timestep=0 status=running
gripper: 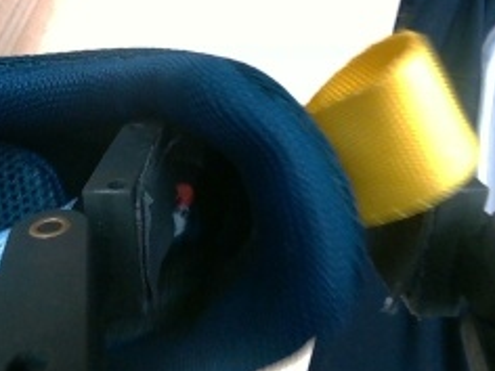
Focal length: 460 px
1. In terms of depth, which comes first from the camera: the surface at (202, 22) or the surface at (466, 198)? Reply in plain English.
The surface at (466, 198), it seems.
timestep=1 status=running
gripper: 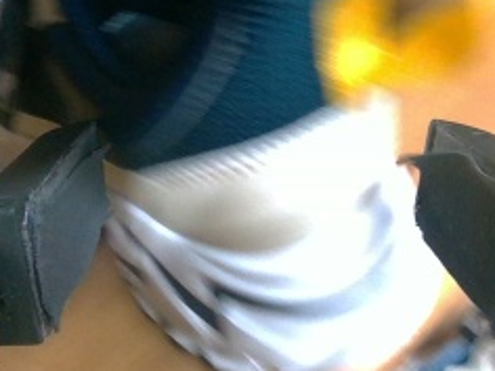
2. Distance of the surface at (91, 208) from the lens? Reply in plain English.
It's roughly 9.5 centimetres from the lens.
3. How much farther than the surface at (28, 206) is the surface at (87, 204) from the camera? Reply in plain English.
Depth difference is 2.3 centimetres.
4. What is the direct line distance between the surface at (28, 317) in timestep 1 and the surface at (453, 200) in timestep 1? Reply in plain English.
Approximately 7.9 centimetres.
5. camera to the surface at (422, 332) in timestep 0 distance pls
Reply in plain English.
I'd estimate 22.2 centimetres.
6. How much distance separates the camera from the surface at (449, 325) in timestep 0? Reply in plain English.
The camera is 22.2 centimetres from the surface at (449, 325) in timestep 0.
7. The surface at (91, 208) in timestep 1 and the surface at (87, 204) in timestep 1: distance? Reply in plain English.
Roughly 0.3 centimetres.
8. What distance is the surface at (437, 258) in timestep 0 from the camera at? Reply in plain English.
8.7 centimetres or so.
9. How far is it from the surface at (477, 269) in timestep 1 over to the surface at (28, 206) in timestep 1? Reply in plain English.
I'd say 7.9 centimetres.
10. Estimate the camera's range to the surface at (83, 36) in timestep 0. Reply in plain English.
The camera is 15.7 centimetres from the surface at (83, 36) in timestep 0.
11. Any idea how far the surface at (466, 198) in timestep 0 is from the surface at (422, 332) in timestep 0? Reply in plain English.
About 16.1 centimetres apart.
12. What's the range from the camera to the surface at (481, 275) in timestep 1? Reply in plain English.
That's 8.5 centimetres.
